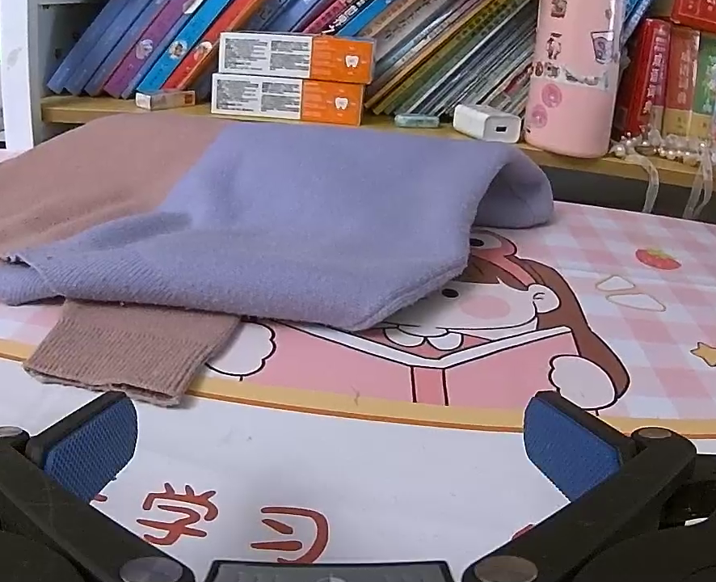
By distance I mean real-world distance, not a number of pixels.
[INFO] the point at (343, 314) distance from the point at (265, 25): 40.7 centimetres.
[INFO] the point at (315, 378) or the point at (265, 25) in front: The point at (315, 378).
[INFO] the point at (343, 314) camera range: 28.8 centimetres.
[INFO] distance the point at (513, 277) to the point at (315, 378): 16.8 centimetres.
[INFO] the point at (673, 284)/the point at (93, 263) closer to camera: The point at (93, 263).
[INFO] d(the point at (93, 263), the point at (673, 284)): 36.7 centimetres.
